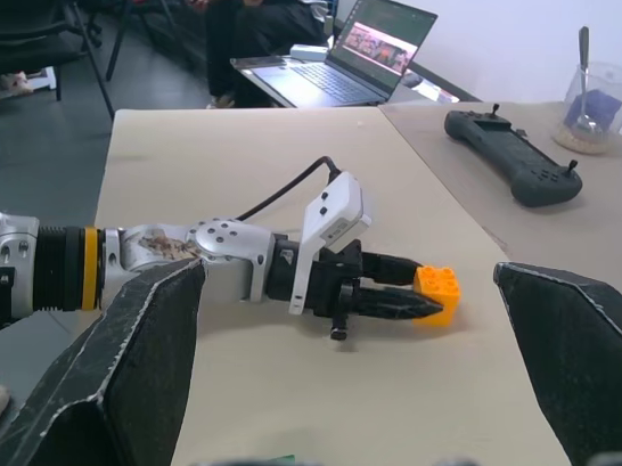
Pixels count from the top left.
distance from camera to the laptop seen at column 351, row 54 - 1.199 meters.
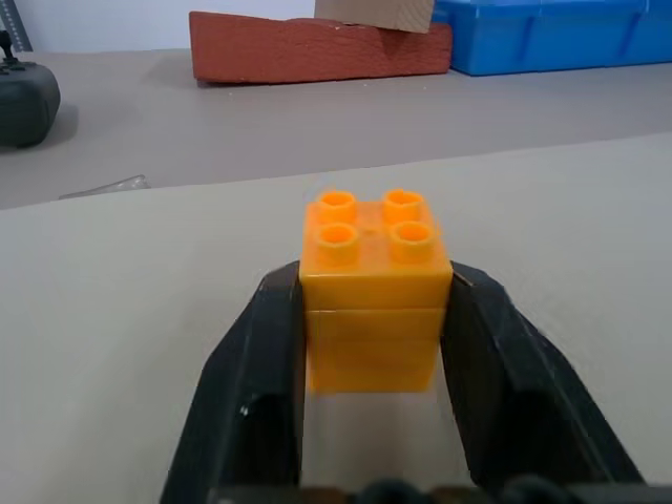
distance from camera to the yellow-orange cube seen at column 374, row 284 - 0.081 meters.
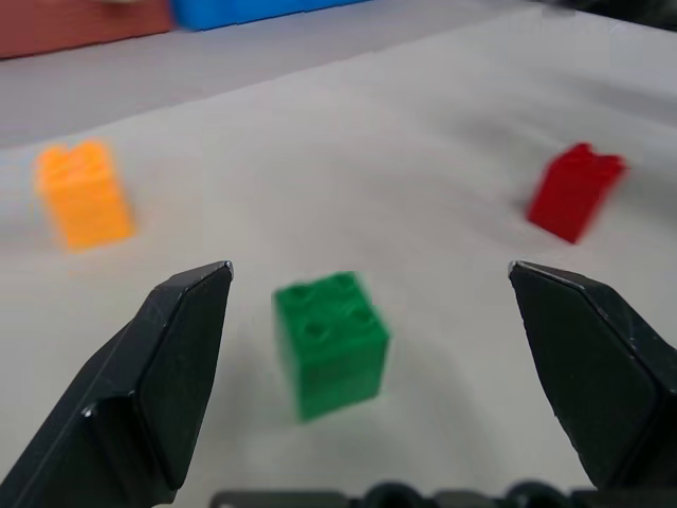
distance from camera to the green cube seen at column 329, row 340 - 0.126 meters.
